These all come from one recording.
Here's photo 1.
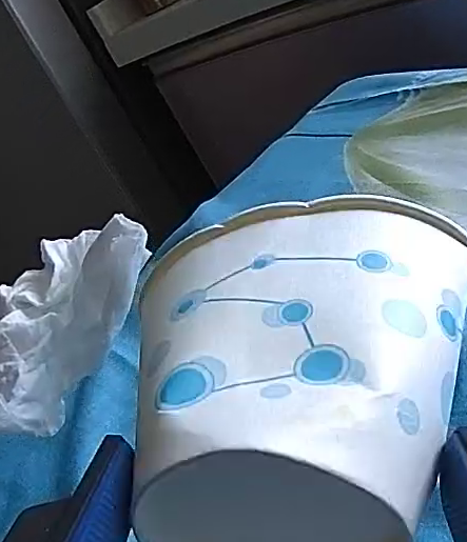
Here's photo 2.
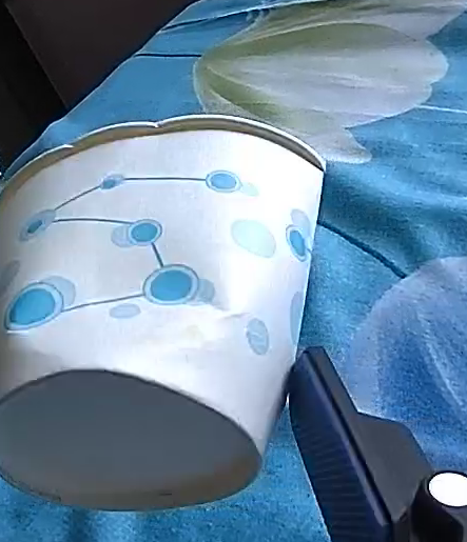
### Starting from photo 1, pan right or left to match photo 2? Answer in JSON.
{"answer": "right"}

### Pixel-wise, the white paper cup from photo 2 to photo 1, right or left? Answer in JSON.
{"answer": "right"}

